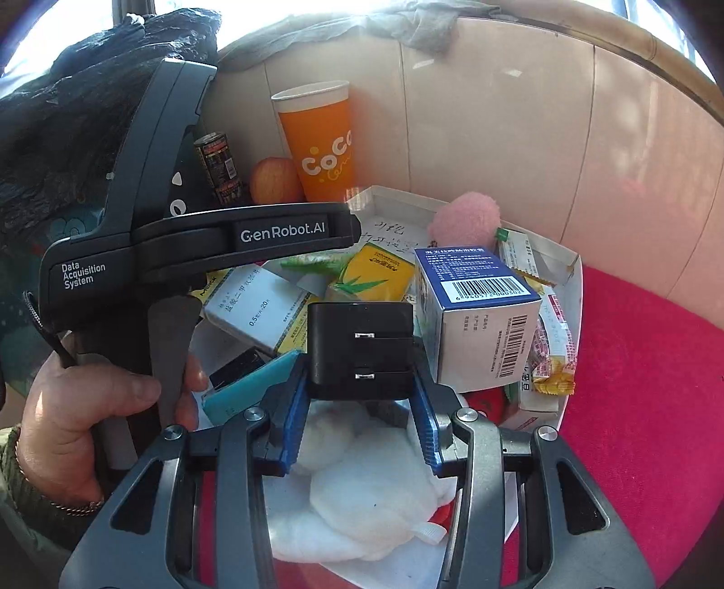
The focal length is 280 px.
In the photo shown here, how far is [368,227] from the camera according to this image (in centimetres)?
32.5

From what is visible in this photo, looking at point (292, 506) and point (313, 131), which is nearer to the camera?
point (292, 506)

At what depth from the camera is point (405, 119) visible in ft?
0.858

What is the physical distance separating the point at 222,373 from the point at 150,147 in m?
0.160

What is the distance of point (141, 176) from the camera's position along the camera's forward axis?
0.064 m

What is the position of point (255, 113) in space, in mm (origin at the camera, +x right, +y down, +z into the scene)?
(-156, -276, 337)

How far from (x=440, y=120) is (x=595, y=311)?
10.16 inches

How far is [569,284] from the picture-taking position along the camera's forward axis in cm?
21.4

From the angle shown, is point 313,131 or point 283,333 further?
point 313,131

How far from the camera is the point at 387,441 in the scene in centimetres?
11.4

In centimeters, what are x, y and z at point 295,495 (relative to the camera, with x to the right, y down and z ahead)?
(-3.0, 9.5, 10.6)

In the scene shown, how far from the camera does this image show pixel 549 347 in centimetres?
12.3

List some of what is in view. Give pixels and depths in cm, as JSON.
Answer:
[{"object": "white tray", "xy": [571, 290], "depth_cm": 20.3}, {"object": "black charger", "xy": [361, 349], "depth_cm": 10.3}]

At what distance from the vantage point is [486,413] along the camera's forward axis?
0.132 metres

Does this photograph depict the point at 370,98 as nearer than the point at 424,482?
No

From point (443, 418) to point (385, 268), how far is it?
155 millimetres

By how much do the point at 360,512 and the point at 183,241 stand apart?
0.119m

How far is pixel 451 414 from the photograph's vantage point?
7.8 cm
